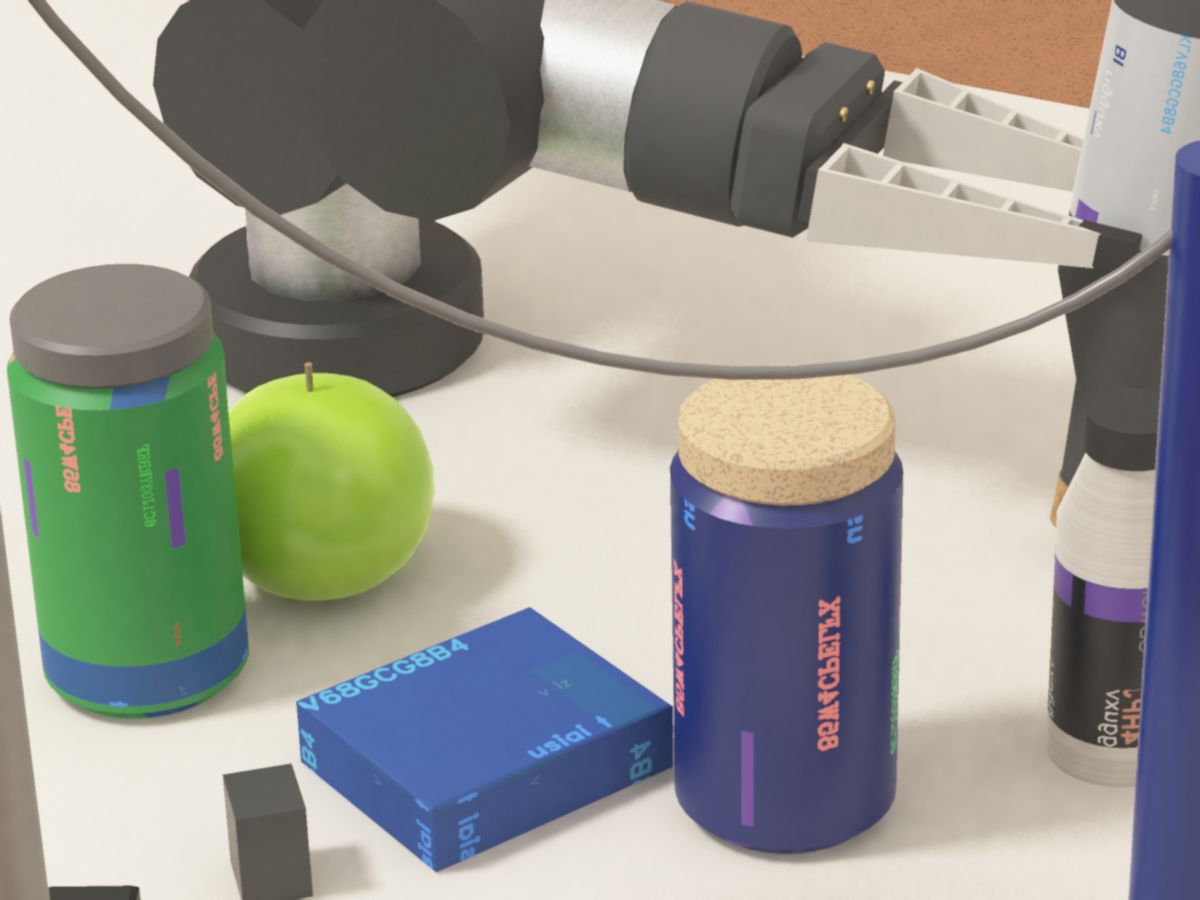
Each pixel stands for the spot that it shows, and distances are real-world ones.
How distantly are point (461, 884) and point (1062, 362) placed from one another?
40.8 centimetres

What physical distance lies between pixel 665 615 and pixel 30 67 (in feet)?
1.95

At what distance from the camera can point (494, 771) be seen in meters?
1.05

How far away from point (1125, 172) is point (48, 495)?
36.8 cm

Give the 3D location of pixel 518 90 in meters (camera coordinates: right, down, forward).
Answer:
(-0.028, -0.123, 1.161)

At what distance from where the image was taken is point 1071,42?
132.09 inches

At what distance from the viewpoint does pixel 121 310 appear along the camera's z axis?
3.550 ft

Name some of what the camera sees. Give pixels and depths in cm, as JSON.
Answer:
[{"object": "box", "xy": [484, 737], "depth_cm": 106.9}, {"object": "bottle", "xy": [1103, 592], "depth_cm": 104.7}]

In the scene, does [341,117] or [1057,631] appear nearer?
[1057,631]

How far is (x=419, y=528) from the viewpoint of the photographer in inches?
46.23

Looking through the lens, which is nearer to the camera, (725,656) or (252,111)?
(725,656)

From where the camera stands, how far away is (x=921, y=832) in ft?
3.48

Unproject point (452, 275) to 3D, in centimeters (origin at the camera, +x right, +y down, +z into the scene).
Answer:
(-5.8, -6.9, 134.0)

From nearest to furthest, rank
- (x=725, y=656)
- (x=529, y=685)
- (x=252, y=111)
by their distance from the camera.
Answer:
(x=725, y=656) → (x=529, y=685) → (x=252, y=111)

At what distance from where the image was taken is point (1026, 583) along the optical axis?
119.1 cm

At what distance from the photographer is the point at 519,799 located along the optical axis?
1057mm

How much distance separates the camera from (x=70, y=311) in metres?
1.08

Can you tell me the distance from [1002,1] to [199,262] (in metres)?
2.21
